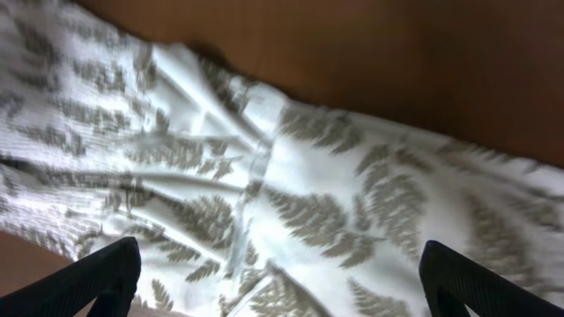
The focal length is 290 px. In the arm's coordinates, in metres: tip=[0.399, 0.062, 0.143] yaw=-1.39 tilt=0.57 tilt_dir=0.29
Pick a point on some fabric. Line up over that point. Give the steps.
Fabric: at (283, 198)
Where the gripper would land: (291, 225)
Offset right in the picture ~ -0.006 m
Offset up in the picture ~ 0.020 m
Picture right, in the arm's axes = (cos(yaw), sin(yaw)) = (cos(-1.39), sin(-1.39)) = (0.180, -0.984)
Picture up, in the arm's axes = (-sin(yaw), cos(yaw)) = (0.984, 0.180)
Move = offset right * picture right + offset up * picture up = -0.006 * (0.180, -0.984) + 0.020 * (0.984, 0.180) = (0.019, 0.010) m
Goal = tip + move = (0.399, 0.062) + (0.019, 0.010) = (0.418, 0.072) m
Length of the move = sqrt(0.019**2 + 0.010**2) = 0.021 m
Lined up to begin with (within 0.02 m)? 0.021 >= 0.02, so no
